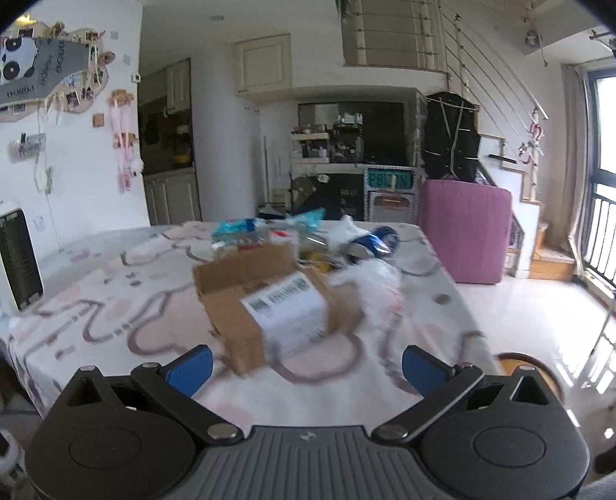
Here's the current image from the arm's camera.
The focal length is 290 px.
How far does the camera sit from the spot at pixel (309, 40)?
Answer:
163.0 centimeters.
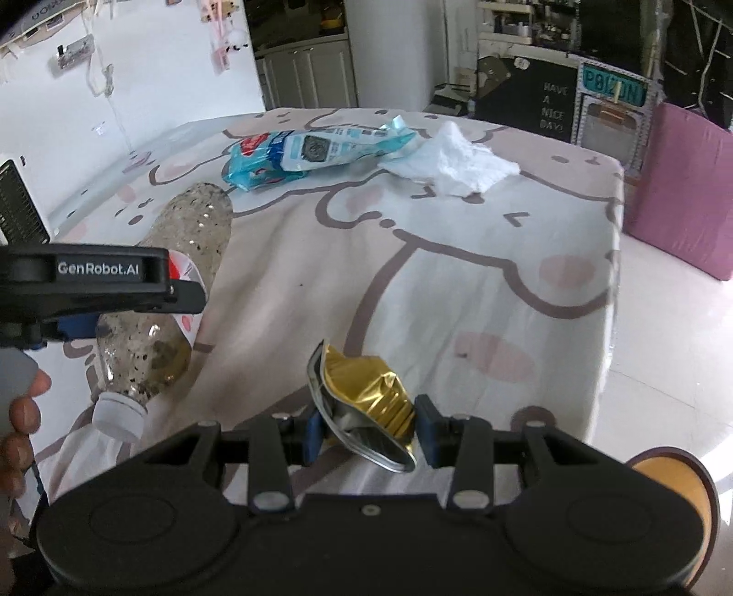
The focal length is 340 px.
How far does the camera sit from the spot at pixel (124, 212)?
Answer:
40.6 centimeters.
